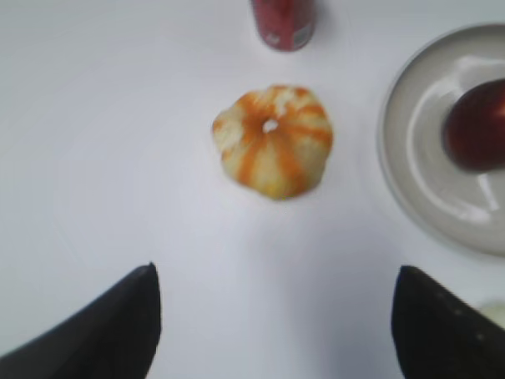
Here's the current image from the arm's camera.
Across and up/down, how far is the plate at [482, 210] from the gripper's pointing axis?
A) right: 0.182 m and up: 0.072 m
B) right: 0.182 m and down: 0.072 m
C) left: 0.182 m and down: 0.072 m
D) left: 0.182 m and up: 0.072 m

B

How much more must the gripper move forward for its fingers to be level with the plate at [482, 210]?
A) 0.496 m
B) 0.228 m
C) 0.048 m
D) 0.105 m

B

